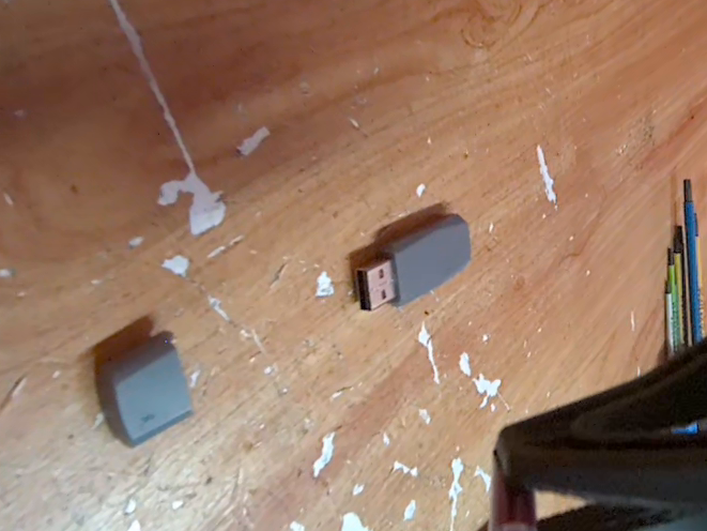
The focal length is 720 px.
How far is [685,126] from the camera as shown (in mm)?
443

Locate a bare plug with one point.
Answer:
[411, 263]

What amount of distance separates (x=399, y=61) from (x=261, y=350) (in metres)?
0.09

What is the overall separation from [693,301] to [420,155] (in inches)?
11.52

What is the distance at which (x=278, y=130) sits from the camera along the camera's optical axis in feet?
0.61

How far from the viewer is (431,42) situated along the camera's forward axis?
0.23 metres

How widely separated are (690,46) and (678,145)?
0.218 feet

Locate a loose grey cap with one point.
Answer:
(141, 390)

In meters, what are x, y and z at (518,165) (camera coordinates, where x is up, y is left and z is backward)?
(0.038, -0.067, -0.278)

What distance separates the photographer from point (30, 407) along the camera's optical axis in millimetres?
149

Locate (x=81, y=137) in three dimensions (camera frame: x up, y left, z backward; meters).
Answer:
(0.023, 0.049, -0.151)

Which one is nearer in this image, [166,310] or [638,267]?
[166,310]

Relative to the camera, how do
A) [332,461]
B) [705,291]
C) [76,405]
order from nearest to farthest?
[76,405] → [332,461] → [705,291]

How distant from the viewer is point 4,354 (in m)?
0.14

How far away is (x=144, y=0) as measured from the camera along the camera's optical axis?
159mm

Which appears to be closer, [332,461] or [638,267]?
[332,461]

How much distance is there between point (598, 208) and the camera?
0.34 meters

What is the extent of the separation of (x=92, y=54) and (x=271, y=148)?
4.6 centimetres

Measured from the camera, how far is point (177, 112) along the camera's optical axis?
0.17 m
